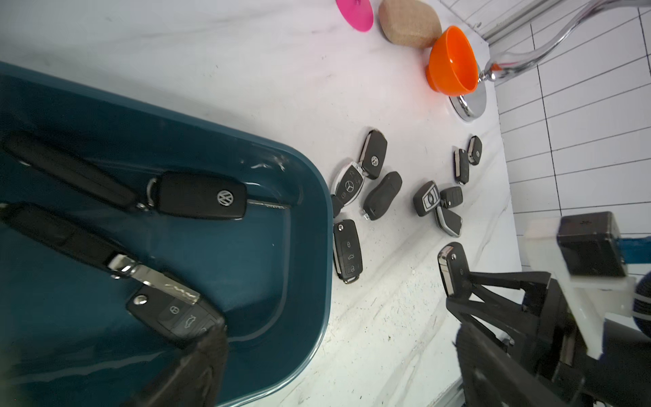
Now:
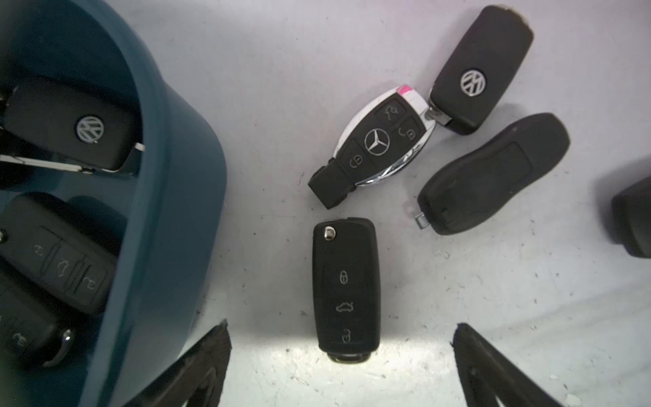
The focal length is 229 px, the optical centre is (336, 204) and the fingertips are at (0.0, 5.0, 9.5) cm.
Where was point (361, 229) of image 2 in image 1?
[351, 224]
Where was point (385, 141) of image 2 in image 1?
[351, 185]
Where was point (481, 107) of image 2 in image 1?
[378, 169]
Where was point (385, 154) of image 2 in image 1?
[352, 191]
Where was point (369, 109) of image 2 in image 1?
[343, 172]
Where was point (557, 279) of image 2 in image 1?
[404, 229]
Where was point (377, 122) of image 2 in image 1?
[348, 178]
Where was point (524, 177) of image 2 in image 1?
[393, 194]
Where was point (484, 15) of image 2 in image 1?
[372, 134]
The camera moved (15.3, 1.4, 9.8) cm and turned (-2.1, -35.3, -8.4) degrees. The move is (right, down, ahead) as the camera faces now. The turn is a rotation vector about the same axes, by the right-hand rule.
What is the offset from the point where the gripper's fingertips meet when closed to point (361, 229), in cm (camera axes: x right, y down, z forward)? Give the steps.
Same point in image 1: (351, 224)
Lens distortion: small
Corrected for the turn = (351, 224) rotated by (2.1, 35.3, 8.4) degrees = (517, 235)
Parallax in x = 517 - 361 = 156 px
Pixels from centre = 517 - 336 = 181 px
Depth = (focal length * move right - pixels from centre * move ahead) / parallax = (229 * 15.3 - 181 * 9.8) / 156 = (3503.7 - 1773.8) / 156 = 1729.9 / 156 = 11.1 cm
Right of the camera = (x - centre x) * depth / focal length = (361 - 336) * 11.1 / 229 = 1.2 cm
Down from the camera = (y - centre y) * depth / focal length = (229 - 204) * 11.1 / 229 = 1.2 cm
Offset = (right, down, depth) - fingertips = (1.2, 1.2, 11.1) - (0.0, 5.0, 9.5) = (1.2, -3.8, 1.6) cm
Between the fingers? no
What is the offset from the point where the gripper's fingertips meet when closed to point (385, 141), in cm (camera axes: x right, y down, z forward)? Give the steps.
Same point in image 1: (351, 185)
Lens distortion: small
Corrected for the turn = (351, 185) rotated by (2.1, 35.3, 8.4) degrees = (526, 185)
Parallax in x = 526 - 385 = 141 px
Pixels from centre = 526 - 336 = 190 px
Depth = (focal length * move right - pixels from centre * move ahead) / parallax = (229 * 15.3 - 190 * 9.8) / 141 = (3503.7 - 1862) / 141 = 1641.7 / 141 = 11.6 cm
Right of the camera: about 2.5 cm
Down from the camera: about -3.0 cm
Offset = (right, down, depth) - fingertips = (2.5, -3.0, 11.6) - (0.0, 5.0, 9.5) = (2.5, -8.0, 2.1) cm
Between the fingers? no
